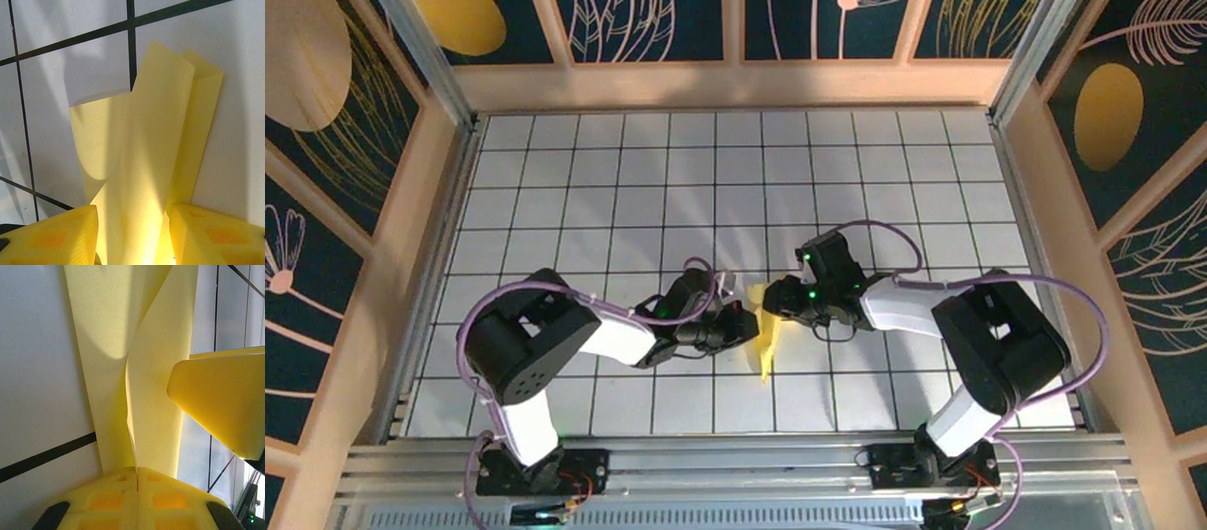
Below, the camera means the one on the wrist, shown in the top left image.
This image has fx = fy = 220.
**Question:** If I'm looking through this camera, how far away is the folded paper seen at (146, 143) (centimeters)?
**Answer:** 9.0

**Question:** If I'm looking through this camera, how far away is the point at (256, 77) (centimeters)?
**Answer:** 6.7

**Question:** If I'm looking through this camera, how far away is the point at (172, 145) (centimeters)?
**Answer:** 8.4

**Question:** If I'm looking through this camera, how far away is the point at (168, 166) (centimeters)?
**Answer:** 8.7

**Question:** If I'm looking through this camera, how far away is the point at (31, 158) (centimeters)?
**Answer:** 16.0

